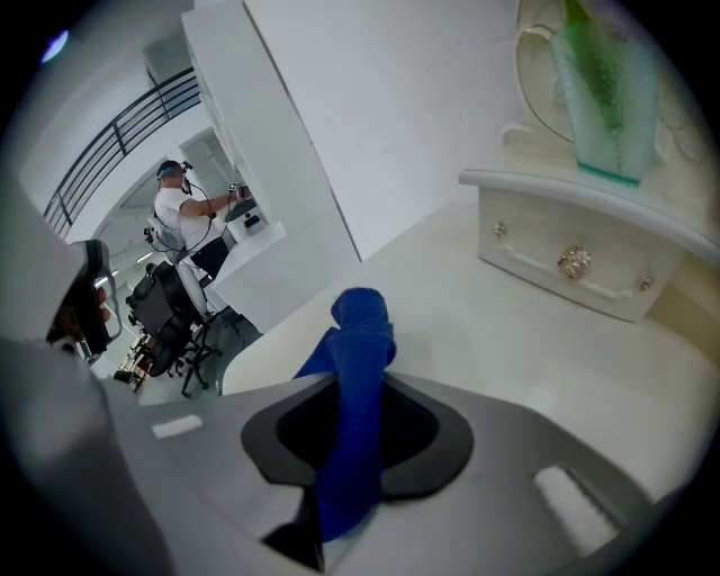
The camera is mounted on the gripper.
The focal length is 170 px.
Pixel column 395, row 300 closer than 0.1 m to the lens?
A: No
B: Yes
=> A
Pixel column 287, row 323: more than 0.1 m from the lens or not?
A: No
B: Yes
=> B
i need the depth for pixel column 485, row 341
A: 0.100 m
B: 0.063 m
=> A
If you measured from the camera, would pixel column 387, row 330 or pixel column 235, row 372 be closer?
A: pixel column 235, row 372
B: pixel column 387, row 330
=> B
Please determine how far apart pixel column 485, row 341 and pixel column 250, row 354 are.
A: 0.398 m
B: 0.094 m
C: 0.152 m
D: 0.246 m
=> D
dist pixel column 387, row 330 to pixel column 235, row 372?
A: 0.870 m
B: 0.327 m
C: 0.200 m
D: 0.533 m
=> C
